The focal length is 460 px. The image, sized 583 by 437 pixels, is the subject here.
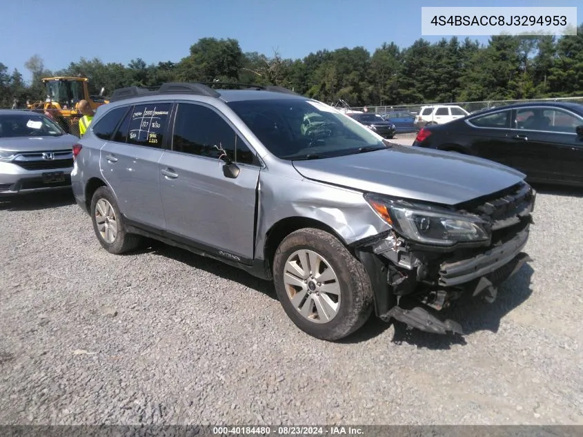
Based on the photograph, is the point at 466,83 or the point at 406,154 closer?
the point at 406,154

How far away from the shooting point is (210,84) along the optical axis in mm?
5316

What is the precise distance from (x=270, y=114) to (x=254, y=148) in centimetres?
58

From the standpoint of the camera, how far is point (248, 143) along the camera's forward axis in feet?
12.4

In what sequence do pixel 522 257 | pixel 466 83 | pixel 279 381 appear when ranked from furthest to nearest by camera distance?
1. pixel 466 83
2. pixel 522 257
3. pixel 279 381

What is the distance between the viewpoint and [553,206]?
277 inches

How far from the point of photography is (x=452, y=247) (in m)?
2.84

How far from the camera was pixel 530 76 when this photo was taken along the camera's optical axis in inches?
2344

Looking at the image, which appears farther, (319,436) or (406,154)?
(406,154)

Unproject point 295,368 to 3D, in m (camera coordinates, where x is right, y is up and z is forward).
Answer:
(0.03, -1.02, 3.13)

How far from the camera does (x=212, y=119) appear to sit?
4.12m

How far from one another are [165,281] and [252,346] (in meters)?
1.66

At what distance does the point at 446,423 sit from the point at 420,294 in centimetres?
81

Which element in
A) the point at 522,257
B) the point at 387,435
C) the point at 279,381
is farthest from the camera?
the point at 522,257

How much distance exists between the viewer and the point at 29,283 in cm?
477

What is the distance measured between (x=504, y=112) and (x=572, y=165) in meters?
1.55

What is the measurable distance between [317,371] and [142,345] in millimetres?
1363

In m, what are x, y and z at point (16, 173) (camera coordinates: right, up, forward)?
(-4.82, 0.79, 8.05)

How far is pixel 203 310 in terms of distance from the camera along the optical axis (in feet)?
13.2

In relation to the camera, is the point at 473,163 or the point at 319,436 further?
the point at 473,163

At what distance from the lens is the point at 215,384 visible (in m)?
2.98

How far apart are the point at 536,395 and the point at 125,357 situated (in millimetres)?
2729

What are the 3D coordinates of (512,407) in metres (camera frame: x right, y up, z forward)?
(1.28, -1.10, 2.66)
